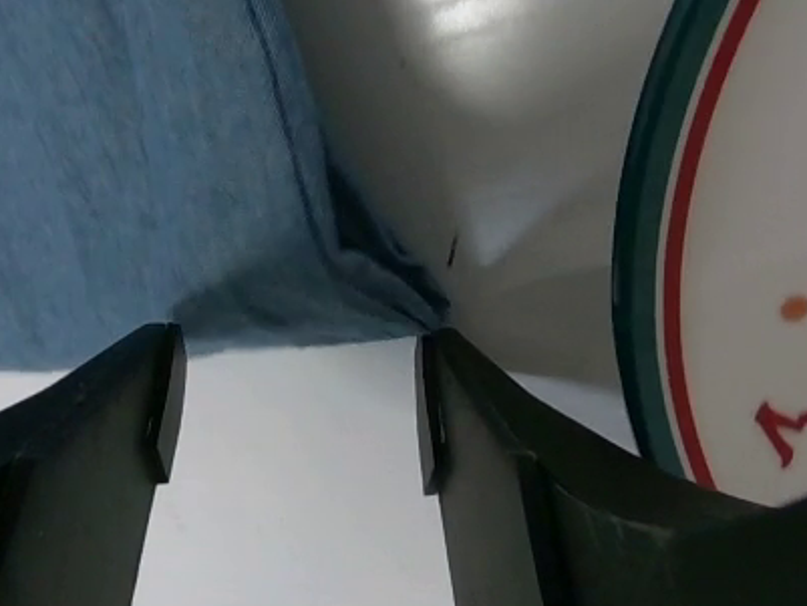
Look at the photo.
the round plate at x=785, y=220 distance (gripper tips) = 8.3 cm
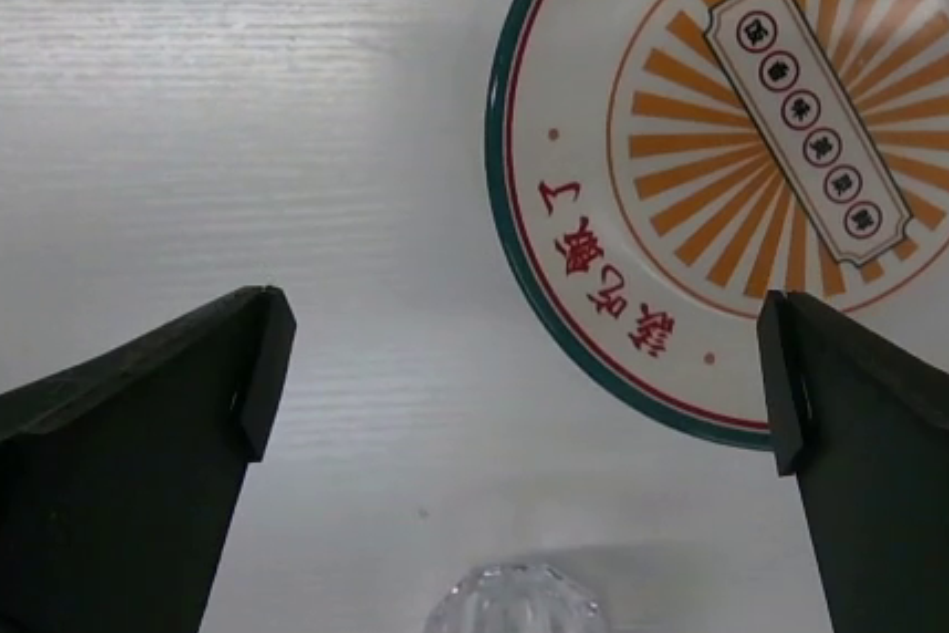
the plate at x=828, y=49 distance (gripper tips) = 16.3 cm
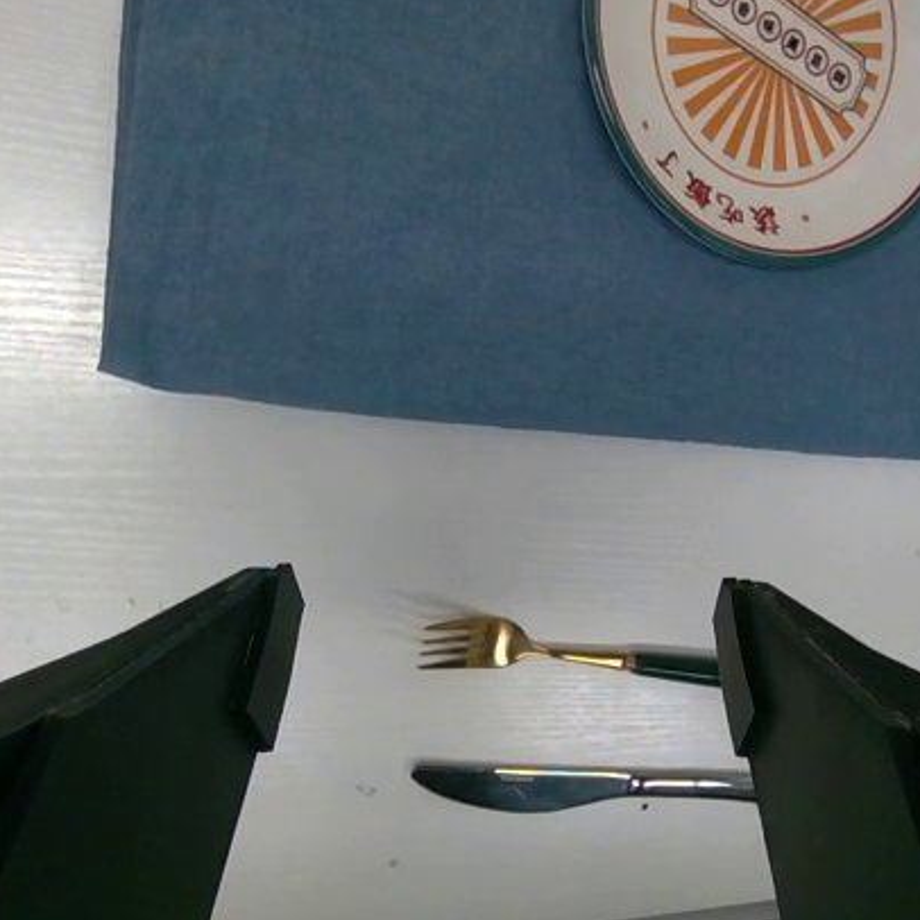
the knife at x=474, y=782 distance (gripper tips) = 28.9 cm
